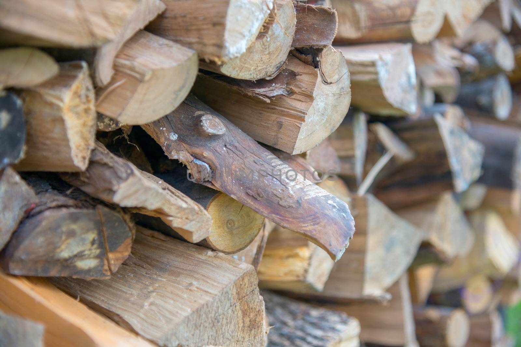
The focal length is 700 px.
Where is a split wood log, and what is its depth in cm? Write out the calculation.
Pixel: (251, 174)
Edges: (162, 118), (349, 238)
Size in the image = √((349 - 162)² + (238 - 118)²) = 222 px
Real size ≈ 25.0 cm
Depth = focal length × real size / size in the image = 700 × 25.0 / 222 = 78.8 cm
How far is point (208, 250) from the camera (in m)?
0.825
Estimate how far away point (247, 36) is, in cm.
72.5
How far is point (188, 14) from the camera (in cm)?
72.7
